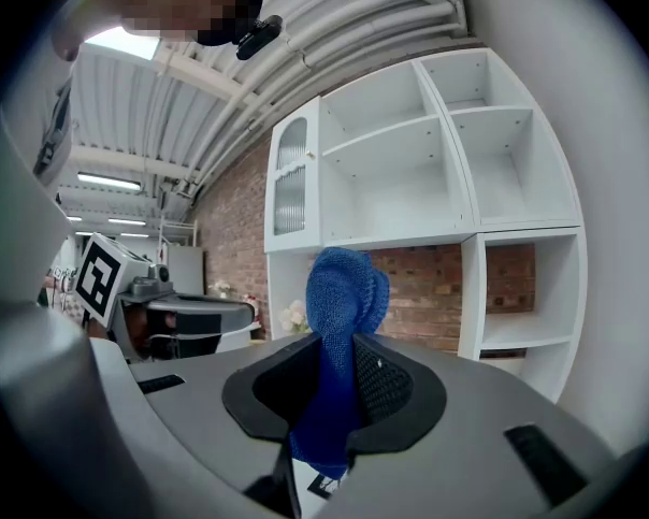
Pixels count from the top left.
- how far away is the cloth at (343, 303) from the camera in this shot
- 10.8 cm, roughly.
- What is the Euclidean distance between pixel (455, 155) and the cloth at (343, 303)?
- About 42.8 cm.
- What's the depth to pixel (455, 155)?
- Pixel (455, 155) sits about 26.7 cm away.
